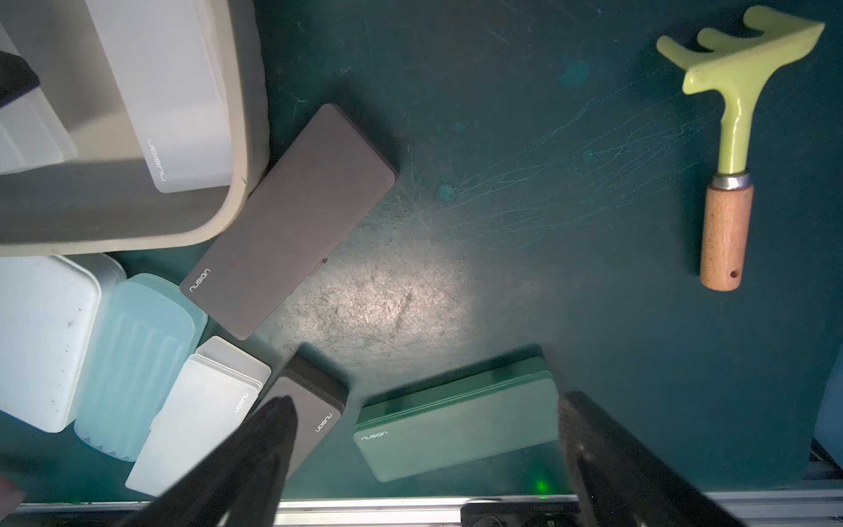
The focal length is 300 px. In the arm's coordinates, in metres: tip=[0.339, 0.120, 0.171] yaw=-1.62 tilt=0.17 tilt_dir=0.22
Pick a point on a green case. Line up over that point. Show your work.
Green case: pixel (487, 414)
Going straight down, the gripper lands at: (430, 255)
Gap right in the picture ~ 0.056 m
Gap up in the picture ~ -0.138 m
Picture right, in the arm's axes = (cos(yaw), sin(yaw)) = (cos(-1.62), sin(-1.62)) = (-0.049, -0.999)
Picture up, in the arm's axes = (-sin(yaw), cos(yaw)) = (0.999, -0.049)
Move = gap right * picture right + gap up * picture up = 0.056 * (-0.049, -0.999) + (-0.138) * (0.999, -0.049) = (-0.141, -0.049) m
New position = tip + move = (0.339, 0.120) + (-0.141, -0.049) = (0.198, 0.071) m
Distance to move = sqrt((-0.141)**2 + (-0.049)**2) = 0.149 m
Lined up to begin with (within 0.02 m)? 0.149 >= 0.02, so no
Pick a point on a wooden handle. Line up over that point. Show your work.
Wooden handle: pixel (727, 203)
Going straight down, the gripper lands at: (430, 255)
Gap right in the picture ~ 0.206 m
Gap up in the picture ~ 0.048 m
Picture right, in the arm's axes = (cos(yaw), sin(yaw)) = (cos(-1.62), sin(-1.62)) = (-0.049, -0.999)
Picture up, in the arm's axes = (-sin(yaw), cos(yaw)) = (0.999, -0.049)
Move = gap right * picture right + gap up * picture up = 0.206 * (-0.049, -0.999) + 0.048 * (0.999, -0.049) = (0.038, -0.208) m
New position = tip + move = (0.339, 0.120) + (0.038, -0.208) = (0.377, -0.088) m
Distance to move = sqrt(0.038**2 + (-0.208)**2) = 0.211 m
Lined up to begin with (within 0.02 m)? 0.211 >= 0.02, so no
